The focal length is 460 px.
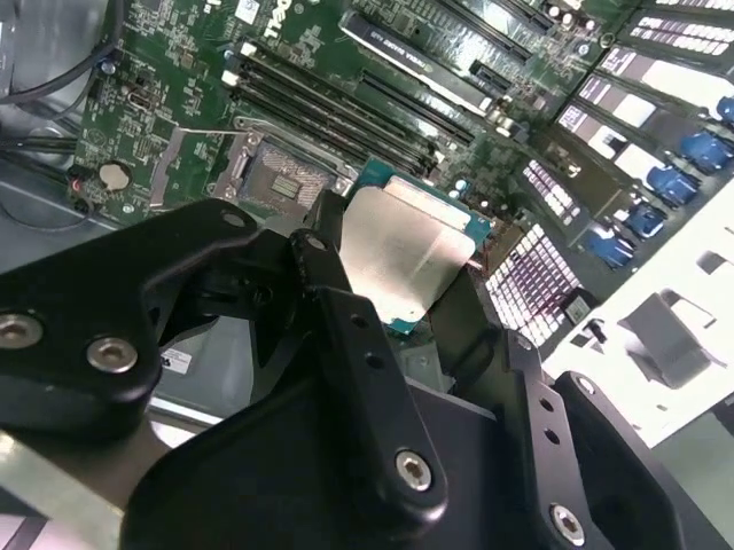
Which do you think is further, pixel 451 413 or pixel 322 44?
pixel 322 44

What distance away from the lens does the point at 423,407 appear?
0.09 m

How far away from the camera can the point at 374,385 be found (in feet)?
0.23

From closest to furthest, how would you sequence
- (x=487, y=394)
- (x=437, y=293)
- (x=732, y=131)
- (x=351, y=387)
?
(x=351, y=387) → (x=487, y=394) → (x=437, y=293) → (x=732, y=131)

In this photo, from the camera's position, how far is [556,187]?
0.926ft

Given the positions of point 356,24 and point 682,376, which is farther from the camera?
point 682,376

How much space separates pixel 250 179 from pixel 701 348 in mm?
329

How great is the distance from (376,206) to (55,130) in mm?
314

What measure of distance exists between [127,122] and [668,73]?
0.34m

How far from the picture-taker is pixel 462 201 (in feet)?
1.16

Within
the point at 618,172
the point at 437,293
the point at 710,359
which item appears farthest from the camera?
the point at 710,359

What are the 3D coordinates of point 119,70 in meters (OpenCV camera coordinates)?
(-0.161, -0.133, 0.294)

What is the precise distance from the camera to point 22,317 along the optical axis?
0.190ft

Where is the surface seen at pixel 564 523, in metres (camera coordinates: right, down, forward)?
(0.029, 0.037, 0.066)

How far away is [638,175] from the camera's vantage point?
235 millimetres

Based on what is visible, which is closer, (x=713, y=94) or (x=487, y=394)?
(x=487, y=394)

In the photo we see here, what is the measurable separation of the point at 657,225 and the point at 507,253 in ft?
0.39

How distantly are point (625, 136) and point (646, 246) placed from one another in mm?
70

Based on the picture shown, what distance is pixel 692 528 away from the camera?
0.08m

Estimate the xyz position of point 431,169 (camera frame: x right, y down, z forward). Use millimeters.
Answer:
(47, -73, 319)

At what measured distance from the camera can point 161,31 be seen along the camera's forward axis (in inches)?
11.11

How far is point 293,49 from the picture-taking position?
0.29 metres

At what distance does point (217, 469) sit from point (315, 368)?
0.092 feet
